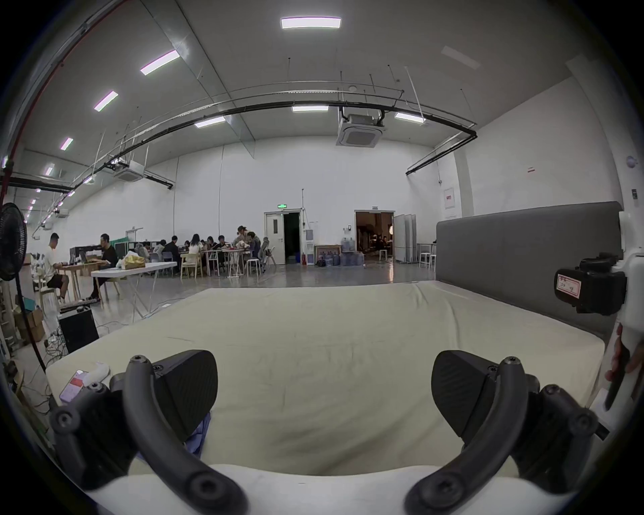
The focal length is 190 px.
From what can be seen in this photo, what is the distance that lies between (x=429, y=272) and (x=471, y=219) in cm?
437.6

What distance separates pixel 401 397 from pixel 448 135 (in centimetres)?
926.4

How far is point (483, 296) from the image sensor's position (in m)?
0.90

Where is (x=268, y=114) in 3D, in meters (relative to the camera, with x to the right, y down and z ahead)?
(-1.832, -4.924, 5.197)

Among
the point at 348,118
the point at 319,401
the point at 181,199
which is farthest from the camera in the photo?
the point at 181,199

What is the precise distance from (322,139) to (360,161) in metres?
1.81

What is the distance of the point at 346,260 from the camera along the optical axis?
6694mm

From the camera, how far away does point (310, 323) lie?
0.81 metres

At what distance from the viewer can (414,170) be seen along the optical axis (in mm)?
6571

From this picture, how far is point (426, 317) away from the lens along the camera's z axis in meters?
0.77

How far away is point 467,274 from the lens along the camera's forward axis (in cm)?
107.7

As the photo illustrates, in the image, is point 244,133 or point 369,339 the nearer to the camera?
point 369,339

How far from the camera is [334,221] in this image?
7.31 meters

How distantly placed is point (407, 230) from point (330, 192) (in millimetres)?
3288

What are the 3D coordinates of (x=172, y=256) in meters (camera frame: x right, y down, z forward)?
(-4.473, -0.055, 4.568)

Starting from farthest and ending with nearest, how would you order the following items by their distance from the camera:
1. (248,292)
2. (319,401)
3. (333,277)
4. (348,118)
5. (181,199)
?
(181,199), (333,277), (348,118), (248,292), (319,401)

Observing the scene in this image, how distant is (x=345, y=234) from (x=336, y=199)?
4.668ft

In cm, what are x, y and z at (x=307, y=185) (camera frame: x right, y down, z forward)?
(-56.7, -283.9, 711.4)

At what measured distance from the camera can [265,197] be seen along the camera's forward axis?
7.04 metres

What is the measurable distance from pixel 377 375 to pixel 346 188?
24.615ft

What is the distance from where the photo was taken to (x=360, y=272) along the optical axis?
5463 mm

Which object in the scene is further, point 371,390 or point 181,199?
point 181,199

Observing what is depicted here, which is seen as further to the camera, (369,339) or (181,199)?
(181,199)
